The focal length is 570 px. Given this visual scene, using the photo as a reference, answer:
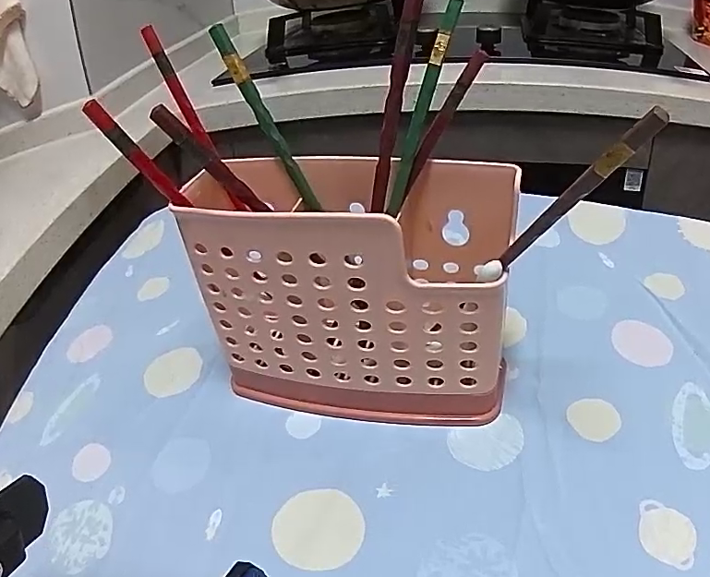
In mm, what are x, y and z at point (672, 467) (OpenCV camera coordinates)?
(183, 101, 284)

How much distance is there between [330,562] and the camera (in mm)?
278

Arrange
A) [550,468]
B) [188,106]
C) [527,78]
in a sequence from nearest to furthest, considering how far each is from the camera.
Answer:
[550,468]
[188,106]
[527,78]

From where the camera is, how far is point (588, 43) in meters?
0.821

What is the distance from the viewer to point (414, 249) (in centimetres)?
34.2

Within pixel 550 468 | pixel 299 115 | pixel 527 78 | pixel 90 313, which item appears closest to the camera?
pixel 550 468

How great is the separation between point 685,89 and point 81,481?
809 mm

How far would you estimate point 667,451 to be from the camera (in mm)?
293

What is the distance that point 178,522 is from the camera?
31.2 cm

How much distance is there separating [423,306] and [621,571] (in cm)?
17.3

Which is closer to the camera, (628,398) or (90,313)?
(628,398)

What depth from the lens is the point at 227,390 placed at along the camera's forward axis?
1.290 feet

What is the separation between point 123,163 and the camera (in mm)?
688

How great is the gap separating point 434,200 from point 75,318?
0.369 metres

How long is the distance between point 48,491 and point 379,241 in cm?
28.3

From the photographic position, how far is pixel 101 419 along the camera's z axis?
38.8 centimetres

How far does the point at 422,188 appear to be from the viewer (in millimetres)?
318

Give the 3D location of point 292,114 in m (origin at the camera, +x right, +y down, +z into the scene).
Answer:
(-0.095, -0.241, 0.767)

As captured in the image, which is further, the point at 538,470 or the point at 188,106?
the point at 188,106

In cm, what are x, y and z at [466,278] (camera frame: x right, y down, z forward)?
(6.7, -0.6, 34.1)

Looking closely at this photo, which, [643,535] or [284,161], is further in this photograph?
[284,161]

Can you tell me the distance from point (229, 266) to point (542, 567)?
0.763ft

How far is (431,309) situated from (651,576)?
182 millimetres
